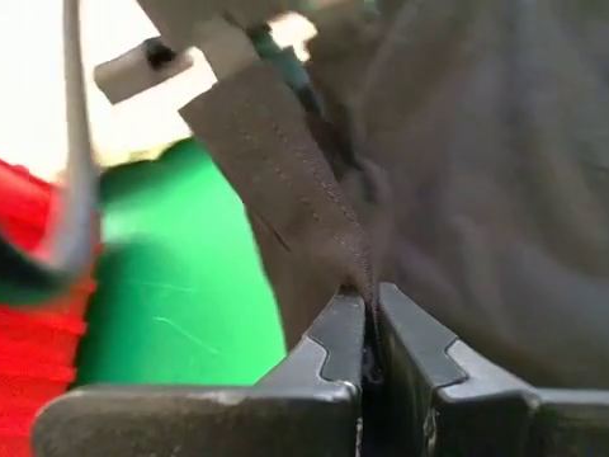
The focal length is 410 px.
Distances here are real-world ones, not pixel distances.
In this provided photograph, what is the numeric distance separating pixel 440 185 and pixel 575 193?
0.221 feet

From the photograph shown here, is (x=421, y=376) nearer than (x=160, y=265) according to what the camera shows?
Yes

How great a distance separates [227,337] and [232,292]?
30 mm

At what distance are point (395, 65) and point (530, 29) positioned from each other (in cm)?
8.4

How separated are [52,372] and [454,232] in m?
0.266

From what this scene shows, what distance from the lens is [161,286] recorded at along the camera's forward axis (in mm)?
318

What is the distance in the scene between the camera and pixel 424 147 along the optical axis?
0.249m

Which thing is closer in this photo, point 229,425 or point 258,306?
point 229,425

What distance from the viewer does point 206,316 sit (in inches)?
11.25

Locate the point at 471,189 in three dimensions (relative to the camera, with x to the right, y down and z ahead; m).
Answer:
(0.094, -0.022, 0.229)

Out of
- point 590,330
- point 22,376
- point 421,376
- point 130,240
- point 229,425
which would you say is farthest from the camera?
point 130,240

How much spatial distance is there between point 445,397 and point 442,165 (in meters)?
0.207

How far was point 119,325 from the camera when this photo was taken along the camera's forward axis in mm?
320

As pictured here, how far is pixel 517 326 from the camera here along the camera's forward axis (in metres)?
0.187

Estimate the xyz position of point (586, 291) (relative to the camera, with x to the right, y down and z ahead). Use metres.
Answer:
(0.130, 0.029, 0.183)

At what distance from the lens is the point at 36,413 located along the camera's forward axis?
0.258 m

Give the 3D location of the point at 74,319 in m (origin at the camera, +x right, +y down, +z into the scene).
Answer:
(-0.162, 0.064, 0.292)

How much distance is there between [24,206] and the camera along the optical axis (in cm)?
27.9

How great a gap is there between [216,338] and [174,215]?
0.392ft

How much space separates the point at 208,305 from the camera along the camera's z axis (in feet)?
0.948

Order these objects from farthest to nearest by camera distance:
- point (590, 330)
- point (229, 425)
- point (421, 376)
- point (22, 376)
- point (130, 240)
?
point (130, 240) → point (22, 376) → point (590, 330) → point (421, 376) → point (229, 425)

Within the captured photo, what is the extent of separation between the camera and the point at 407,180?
0.804 feet
